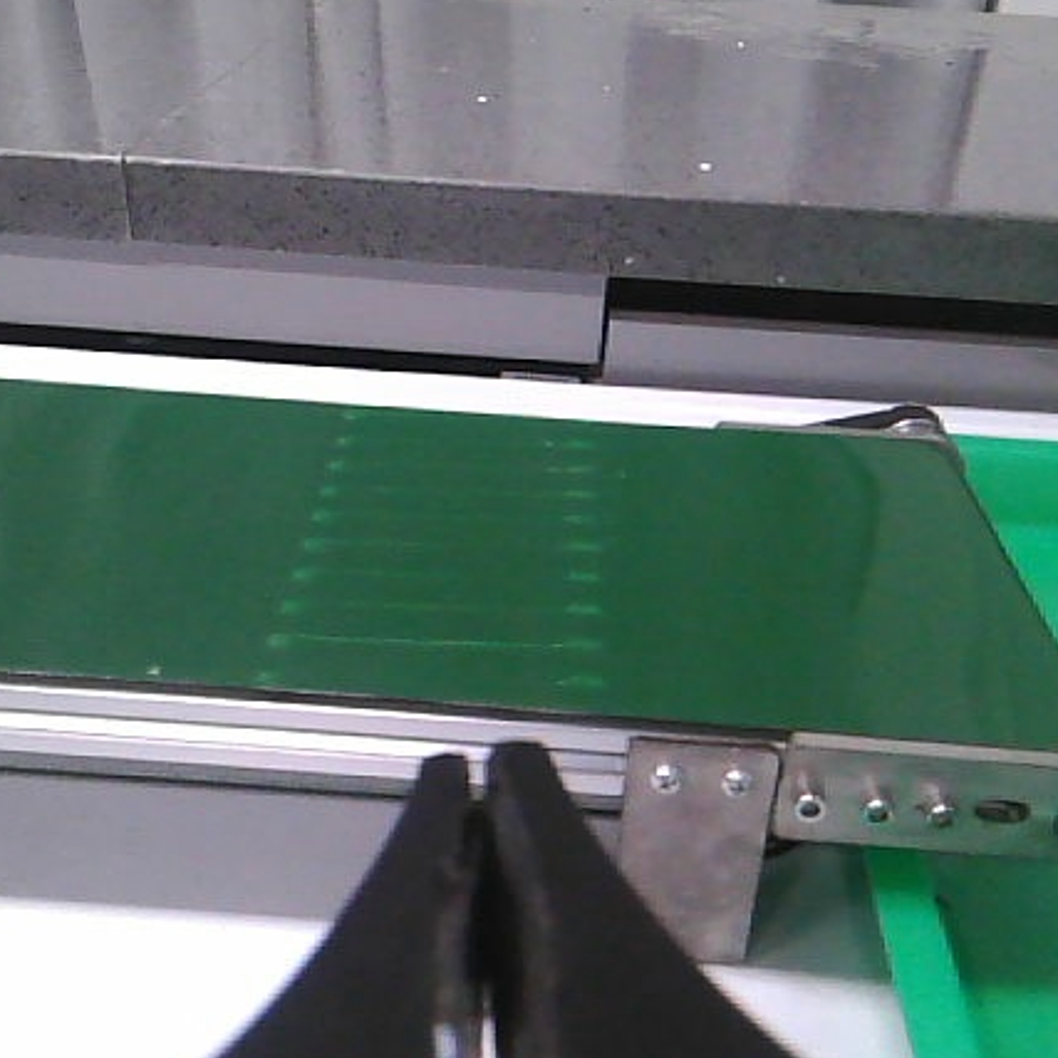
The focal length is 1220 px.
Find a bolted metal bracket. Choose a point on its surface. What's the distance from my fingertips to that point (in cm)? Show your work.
Where the fingertips would meet: pixel (506, 844), depth ≈ 11.7 cm
Bolted metal bracket: pixel (699, 796), depth ≈ 27.6 cm
Ahead = object depth - fingertip depth = 27.6 - 11.7 = 15.9 cm
Right of the fingertips ≈ 4.8 cm
Down from the fingertips ≈ 3.3 cm
Distance = √(ahead² + right² + down²) = √(15.9² + 4.8² + 3.3²) = 16.9 cm
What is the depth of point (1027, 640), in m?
0.303
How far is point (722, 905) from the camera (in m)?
0.292
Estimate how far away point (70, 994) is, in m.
0.288
